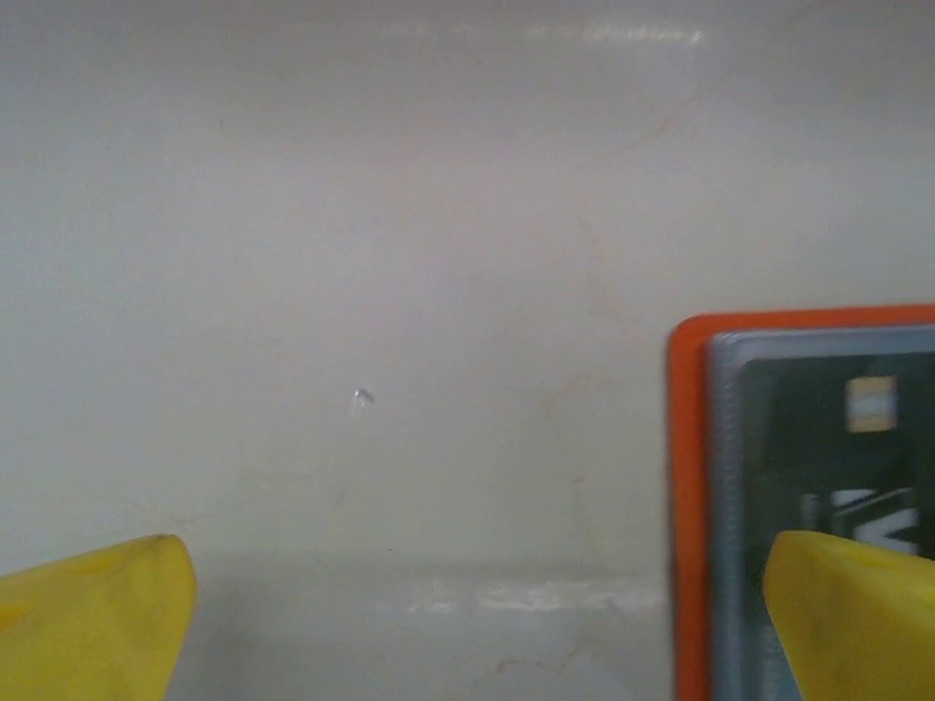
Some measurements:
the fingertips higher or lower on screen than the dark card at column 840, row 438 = lower
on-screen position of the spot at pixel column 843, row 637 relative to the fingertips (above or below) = below
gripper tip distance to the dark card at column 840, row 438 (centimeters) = 8.1
